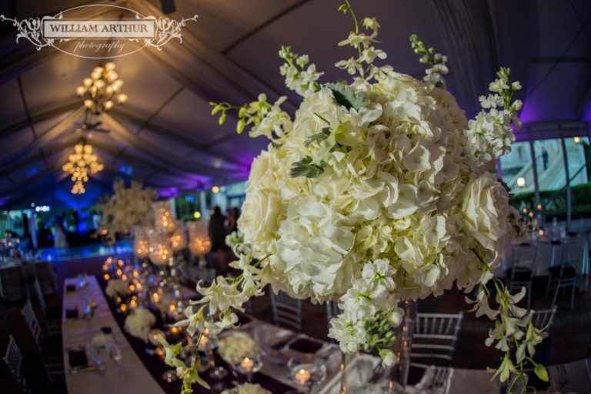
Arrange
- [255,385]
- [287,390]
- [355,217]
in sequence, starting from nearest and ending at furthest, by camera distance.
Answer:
[355,217] < [255,385] < [287,390]

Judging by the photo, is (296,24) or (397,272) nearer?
(397,272)

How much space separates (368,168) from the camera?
0.72 m

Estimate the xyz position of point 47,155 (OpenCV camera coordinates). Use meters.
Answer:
(-1.32, -0.22, 2.17)

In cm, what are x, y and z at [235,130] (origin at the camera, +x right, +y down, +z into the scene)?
(-41, -45, 279)

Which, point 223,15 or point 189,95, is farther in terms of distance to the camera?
point 189,95

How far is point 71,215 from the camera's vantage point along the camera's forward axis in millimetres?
2365

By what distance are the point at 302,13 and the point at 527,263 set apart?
1.81 m

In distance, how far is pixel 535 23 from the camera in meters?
1.63

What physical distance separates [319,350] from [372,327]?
5.92 feet

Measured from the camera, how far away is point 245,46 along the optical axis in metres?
2.32

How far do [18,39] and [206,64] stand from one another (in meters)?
0.92

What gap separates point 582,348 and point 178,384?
191 cm

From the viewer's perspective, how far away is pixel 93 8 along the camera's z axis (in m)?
1.64

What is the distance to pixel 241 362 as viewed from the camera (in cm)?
194

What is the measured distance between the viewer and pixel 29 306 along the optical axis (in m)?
3.02

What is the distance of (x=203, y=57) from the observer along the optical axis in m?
2.24

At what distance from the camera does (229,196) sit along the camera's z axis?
14.1 feet

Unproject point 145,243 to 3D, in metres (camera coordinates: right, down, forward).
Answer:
(-1.28, 0.40, 3.47)

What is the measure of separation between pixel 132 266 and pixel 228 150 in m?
2.28

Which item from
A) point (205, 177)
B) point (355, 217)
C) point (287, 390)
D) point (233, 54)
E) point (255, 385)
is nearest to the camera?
point (355, 217)

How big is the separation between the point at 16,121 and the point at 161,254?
161cm

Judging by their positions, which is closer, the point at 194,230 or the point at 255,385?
the point at 255,385
